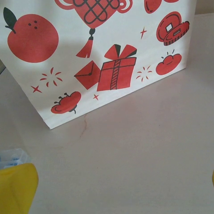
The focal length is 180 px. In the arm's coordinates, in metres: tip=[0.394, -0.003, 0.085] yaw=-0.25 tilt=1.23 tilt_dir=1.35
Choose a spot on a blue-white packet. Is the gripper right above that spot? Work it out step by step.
Blue-white packet: at (5, 158)
Where the gripper would land: (132, 209)
Offset right in the picture ≈ -0.129 m
Offset up in the picture ≈ 0.048 m
Picture right, in the arm's axes = (cos(yaw), sin(yaw)) = (cos(-0.25), sin(-0.25)) = (0.969, -0.247)
Picture up, in the arm's axes = (-sin(yaw), cos(yaw)) = (0.247, 0.969)
Move = offset right × picture right + offset up × picture up = -0.129 × (0.969, -0.247) + 0.048 × (0.247, 0.969) = (-0.113, 0.078) m
New position = tip + move = (0.394, -0.003) + (-0.113, 0.078) = (0.281, 0.075) m
Distance to move = √((-0.113)² + 0.078²) = 0.137 m
Lined up (within 0.02 m)? 0.137 ≥ 0.02, so no
